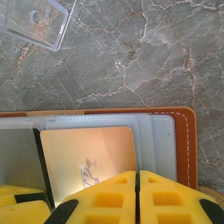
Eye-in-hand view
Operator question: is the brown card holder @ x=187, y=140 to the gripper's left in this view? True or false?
False
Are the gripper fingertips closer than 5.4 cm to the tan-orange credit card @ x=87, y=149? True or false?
True
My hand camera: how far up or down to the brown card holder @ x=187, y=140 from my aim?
Up by 2.2 cm
